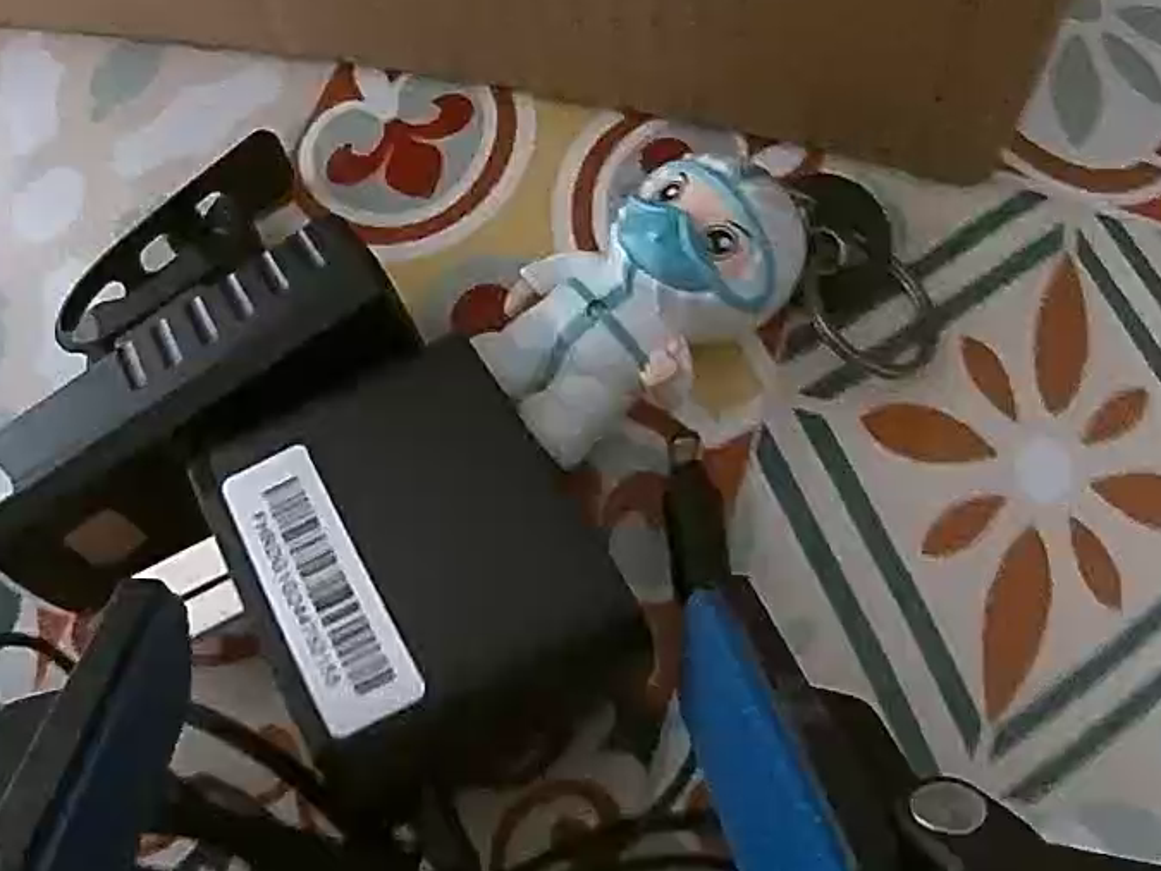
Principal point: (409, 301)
(1) From the gripper camera's point of view, where exactly is the small figurine? Please answer with x, y, z in millimeters using the axes x right, y up, z forward.
Solution: (36, 9, 137)
(2) Estimate the camera-relative 3D coordinates of the black power adapter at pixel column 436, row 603. Units: millimeters. Axes: x right, y up, z forward.
Solution: (1, -31, 118)
